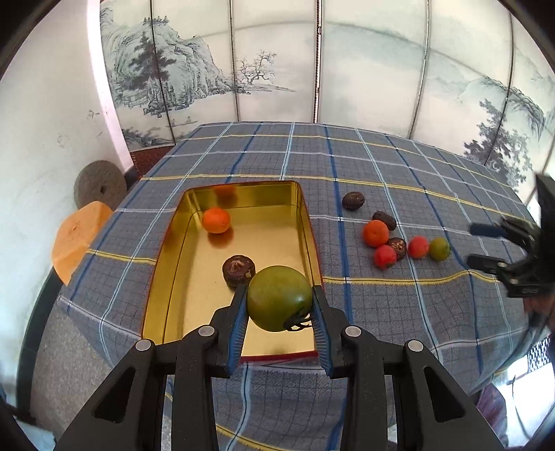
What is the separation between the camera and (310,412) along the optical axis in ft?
0.50

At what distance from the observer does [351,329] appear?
0.256 feet

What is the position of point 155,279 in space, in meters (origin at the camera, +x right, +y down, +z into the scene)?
(-0.133, 0.049, 0.201)

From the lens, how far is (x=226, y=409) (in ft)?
0.52

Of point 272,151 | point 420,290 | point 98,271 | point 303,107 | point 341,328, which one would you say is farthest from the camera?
point 303,107

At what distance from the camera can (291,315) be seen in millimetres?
103

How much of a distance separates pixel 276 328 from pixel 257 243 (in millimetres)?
192

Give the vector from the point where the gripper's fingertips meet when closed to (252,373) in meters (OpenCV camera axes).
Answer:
(-0.026, 0.103, 0.048)

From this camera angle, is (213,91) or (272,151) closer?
(272,151)

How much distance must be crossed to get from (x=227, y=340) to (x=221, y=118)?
4.382ft

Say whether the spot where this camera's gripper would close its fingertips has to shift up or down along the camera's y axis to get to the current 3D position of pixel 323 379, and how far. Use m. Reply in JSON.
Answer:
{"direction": "down", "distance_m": 0.108}

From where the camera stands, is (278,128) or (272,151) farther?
(278,128)

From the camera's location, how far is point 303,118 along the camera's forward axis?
93.7 centimetres

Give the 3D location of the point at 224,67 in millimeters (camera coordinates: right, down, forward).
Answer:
(-295, -927, 883)

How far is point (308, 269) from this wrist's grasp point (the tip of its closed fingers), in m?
0.14

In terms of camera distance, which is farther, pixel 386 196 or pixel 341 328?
pixel 386 196

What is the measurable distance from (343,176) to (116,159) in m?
1.77

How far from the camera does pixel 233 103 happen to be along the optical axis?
105.2 cm

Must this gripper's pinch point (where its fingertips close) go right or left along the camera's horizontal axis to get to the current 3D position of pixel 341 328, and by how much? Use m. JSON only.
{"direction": "right", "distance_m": 0.027}

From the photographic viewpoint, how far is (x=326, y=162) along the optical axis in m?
0.44

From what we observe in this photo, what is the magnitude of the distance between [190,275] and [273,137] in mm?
438

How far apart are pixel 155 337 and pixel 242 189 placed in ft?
0.76

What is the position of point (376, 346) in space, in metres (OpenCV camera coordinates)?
(0.037, 0.042, 0.066)

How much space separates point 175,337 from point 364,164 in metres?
0.48

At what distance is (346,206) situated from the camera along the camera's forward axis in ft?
1.09

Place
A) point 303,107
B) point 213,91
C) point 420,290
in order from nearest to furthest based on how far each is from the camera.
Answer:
point 420,290
point 303,107
point 213,91

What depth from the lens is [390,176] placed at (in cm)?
41.4
